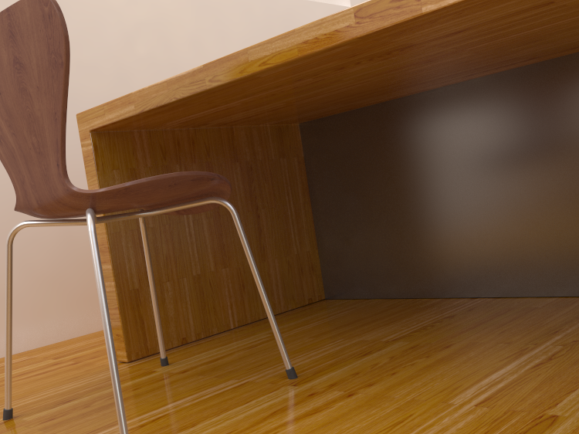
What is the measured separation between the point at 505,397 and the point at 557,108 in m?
0.85

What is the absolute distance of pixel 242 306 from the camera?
191 cm

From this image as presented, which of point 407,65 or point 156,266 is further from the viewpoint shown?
point 156,266

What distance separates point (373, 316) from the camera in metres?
1.76

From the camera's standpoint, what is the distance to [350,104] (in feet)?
6.10

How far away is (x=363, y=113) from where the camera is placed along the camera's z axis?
1.96m

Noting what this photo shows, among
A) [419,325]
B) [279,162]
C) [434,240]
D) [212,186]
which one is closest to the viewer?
[212,186]

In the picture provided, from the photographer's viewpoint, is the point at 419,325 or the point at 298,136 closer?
the point at 419,325

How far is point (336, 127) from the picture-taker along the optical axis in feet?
6.68

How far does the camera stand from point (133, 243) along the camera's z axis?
1.68m

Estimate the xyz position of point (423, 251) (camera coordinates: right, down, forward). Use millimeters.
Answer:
(369, 95, 1879)

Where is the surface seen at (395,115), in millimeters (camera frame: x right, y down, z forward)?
(293, -280, 1888)

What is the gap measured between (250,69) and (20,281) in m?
1.20

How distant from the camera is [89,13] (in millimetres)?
2316

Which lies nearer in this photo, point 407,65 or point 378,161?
point 407,65

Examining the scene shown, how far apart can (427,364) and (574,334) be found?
292 millimetres

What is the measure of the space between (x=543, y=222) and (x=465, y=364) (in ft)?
1.95

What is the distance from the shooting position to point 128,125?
1627 mm

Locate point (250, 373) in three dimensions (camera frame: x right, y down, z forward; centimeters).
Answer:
(-8, 31, 135)

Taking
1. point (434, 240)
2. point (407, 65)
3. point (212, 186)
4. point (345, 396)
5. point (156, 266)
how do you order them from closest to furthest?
point (345, 396) < point (212, 186) < point (407, 65) < point (156, 266) < point (434, 240)

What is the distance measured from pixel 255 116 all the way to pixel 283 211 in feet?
1.18

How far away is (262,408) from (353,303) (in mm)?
929

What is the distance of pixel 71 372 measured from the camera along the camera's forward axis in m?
1.63
